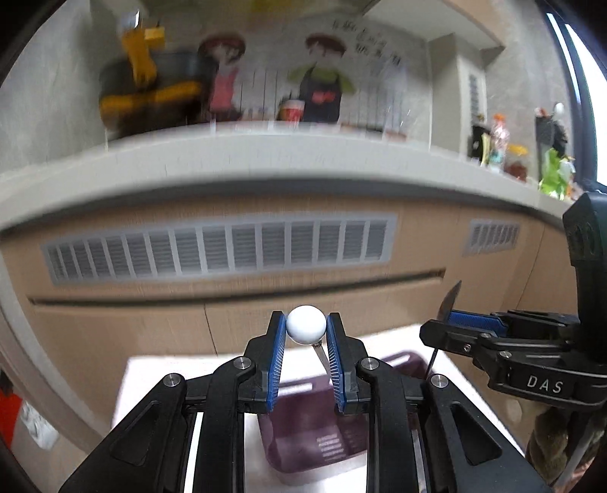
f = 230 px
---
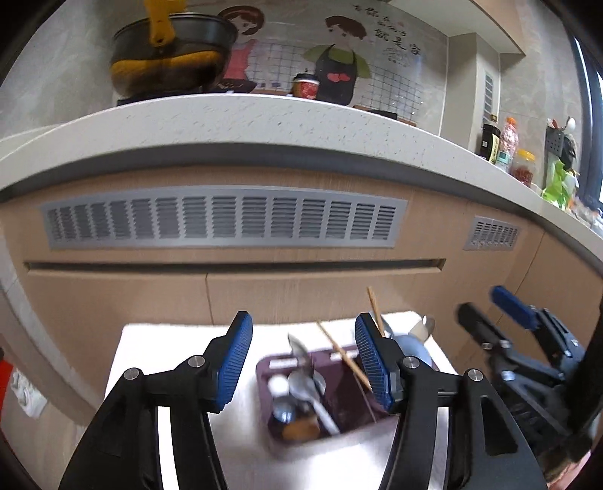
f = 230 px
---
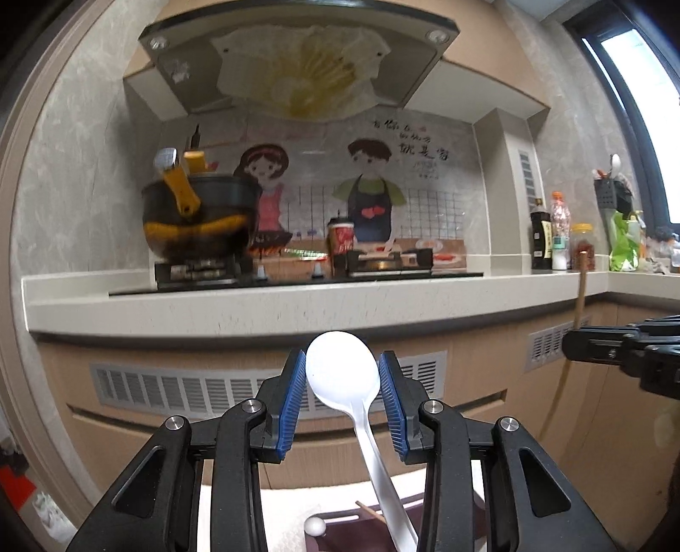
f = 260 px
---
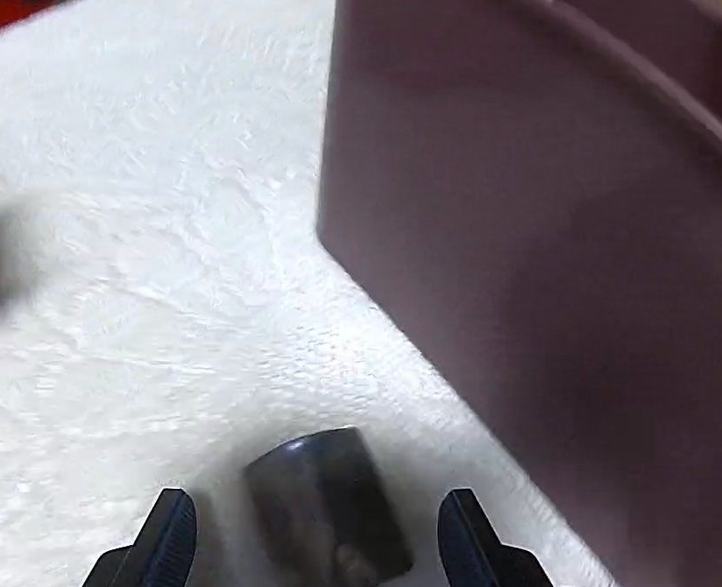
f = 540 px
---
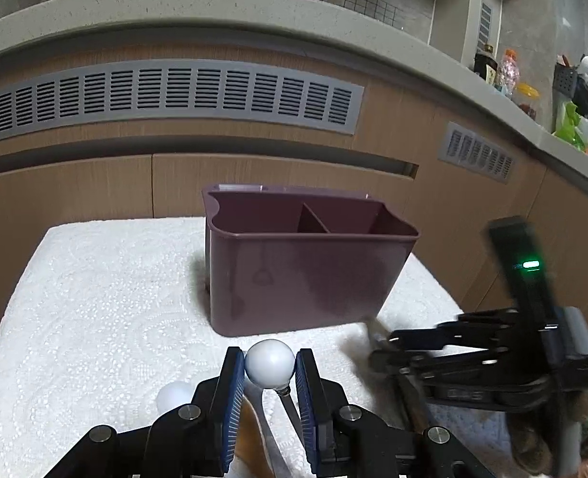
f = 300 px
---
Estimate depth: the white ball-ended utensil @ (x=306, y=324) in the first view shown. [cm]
It's roughly 11.5 centimeters from the lens.
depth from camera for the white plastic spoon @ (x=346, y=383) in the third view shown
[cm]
It's roughly 11.4 centimeters from the lens.
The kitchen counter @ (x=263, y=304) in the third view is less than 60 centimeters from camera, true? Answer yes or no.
yes
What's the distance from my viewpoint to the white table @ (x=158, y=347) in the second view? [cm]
28.7 centimeters or so.
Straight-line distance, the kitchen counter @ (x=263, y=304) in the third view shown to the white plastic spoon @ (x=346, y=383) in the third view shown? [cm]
20.0 centimeters
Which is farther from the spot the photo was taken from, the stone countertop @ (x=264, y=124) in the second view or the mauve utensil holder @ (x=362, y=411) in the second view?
The stone countertop is farther.
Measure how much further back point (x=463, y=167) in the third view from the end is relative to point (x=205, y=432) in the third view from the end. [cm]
Depth difference is 88.0 centimeters.
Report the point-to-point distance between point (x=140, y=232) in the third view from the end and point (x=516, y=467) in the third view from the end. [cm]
About 104.6 centimeters, straight-line.
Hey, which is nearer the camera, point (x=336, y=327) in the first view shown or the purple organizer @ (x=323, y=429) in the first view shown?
Going with point (x=336, y=327) in the first view shown.
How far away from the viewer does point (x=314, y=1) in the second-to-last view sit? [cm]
It's roughly 26.0 centimeters from the lens.
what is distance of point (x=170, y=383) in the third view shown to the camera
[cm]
About 29.9 centimeters from the camera.
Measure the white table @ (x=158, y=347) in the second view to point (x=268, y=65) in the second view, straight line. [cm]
About 85.3 centimeters apart.
